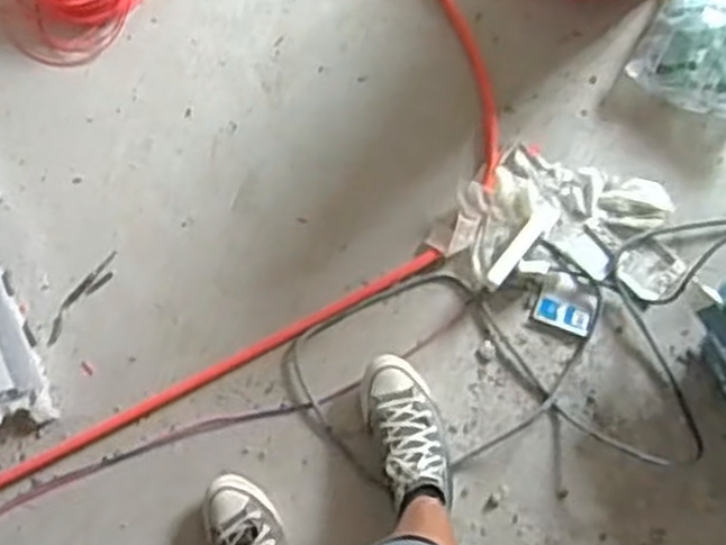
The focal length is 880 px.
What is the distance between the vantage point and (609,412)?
4.670 ft

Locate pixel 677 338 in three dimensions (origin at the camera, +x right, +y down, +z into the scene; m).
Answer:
(0.491, 0.100, 1.425)

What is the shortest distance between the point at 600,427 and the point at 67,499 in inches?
33.36

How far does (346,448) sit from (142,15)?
2.671ft

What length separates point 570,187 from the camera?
4.838 ft

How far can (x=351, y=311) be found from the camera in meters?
1.446

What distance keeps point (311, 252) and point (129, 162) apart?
34.7cm

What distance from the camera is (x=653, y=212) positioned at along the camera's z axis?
1467 mm

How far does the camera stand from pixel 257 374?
1.433m

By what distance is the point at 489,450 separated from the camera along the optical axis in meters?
1.409

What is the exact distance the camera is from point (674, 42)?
1440mm

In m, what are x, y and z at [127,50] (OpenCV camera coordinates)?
(-0.411, -0.389, 1.487)

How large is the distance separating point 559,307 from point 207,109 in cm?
66.8

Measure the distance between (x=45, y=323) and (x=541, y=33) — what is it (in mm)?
966

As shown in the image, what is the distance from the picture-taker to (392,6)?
148.8 cm

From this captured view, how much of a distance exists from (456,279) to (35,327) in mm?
697

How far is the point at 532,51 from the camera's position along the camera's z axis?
4.908 ft

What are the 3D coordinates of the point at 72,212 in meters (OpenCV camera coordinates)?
(-0.493, -0.102, 1.462)
